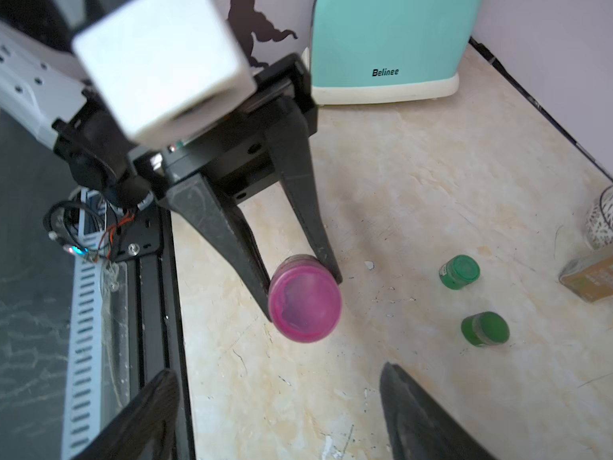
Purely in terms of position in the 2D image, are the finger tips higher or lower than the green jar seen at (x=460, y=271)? lower
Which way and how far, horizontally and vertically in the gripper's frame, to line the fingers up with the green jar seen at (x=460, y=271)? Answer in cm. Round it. right by 23 cm, down by 10 cm
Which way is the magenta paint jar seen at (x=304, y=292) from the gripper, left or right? right
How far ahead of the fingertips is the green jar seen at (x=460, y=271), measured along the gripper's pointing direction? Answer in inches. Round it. ~8 in
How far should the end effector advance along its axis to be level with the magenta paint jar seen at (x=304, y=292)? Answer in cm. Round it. ~3 cm
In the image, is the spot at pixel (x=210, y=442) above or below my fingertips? below
